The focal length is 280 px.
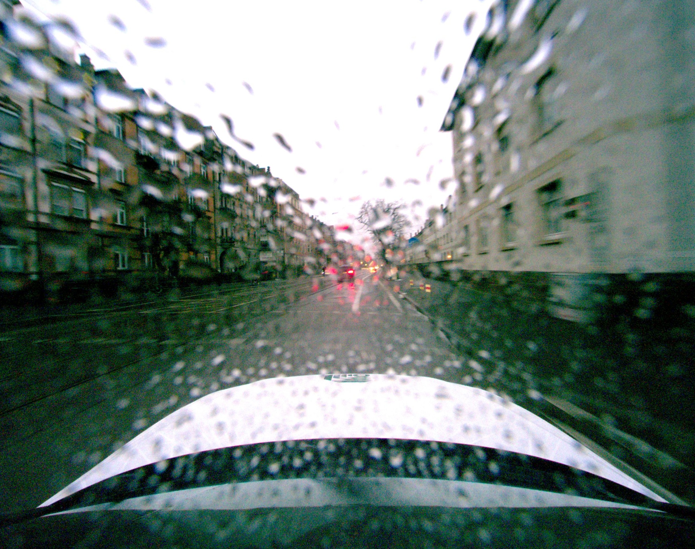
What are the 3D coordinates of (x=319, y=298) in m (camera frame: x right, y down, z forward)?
(-1.48, 1.19, 14.41)

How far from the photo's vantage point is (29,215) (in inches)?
659

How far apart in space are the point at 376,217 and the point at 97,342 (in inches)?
1273

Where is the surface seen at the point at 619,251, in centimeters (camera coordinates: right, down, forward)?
(552, -46, 578)

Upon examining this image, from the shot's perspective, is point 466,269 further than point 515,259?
Yes

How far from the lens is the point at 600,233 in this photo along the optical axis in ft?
19.8

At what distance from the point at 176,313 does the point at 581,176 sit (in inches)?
531

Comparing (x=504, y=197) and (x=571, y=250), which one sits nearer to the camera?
(x=571, y=250)

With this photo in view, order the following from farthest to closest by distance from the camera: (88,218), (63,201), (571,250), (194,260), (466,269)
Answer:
(194,260), (88,218), (63,201), (466,269), (571,250)

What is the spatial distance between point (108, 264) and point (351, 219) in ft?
101

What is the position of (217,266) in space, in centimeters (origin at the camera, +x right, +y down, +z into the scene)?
(-1684, -108, 3586)

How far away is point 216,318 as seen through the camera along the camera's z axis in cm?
939

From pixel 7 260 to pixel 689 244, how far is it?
2836 cm

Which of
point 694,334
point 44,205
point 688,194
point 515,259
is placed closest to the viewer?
point 694,334

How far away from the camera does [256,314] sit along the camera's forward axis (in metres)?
9.72

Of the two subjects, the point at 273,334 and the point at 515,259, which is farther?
the point at 515,259

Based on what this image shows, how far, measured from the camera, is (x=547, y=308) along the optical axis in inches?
315

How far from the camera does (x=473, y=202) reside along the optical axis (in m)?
14.3

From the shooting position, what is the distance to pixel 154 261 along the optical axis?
85.5ft

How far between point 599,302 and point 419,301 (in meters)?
6.12

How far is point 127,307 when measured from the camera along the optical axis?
60.1 ft

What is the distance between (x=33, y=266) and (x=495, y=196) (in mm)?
26231

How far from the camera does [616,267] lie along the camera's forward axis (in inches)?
229
